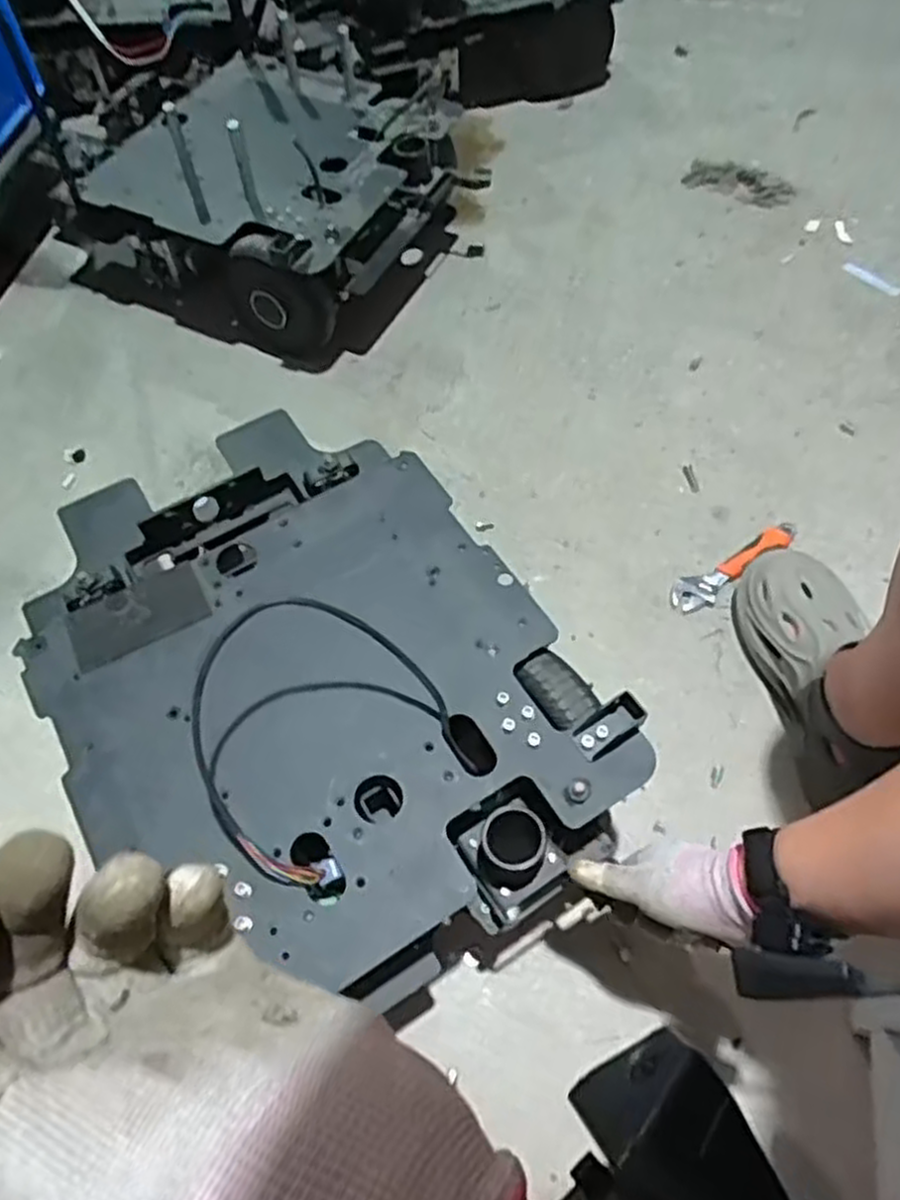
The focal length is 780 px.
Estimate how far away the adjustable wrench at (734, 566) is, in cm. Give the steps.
Opposite edges: (671, 605), (795, 533)
True size across the view: about 17.2 cm
Size in the image = sqrt((795 - 671)^2 + (605 - 533)^2) = 143 px
Depth = focal length * true size / size in the image = 780 * 17.2 / 143 = 93.8 cm
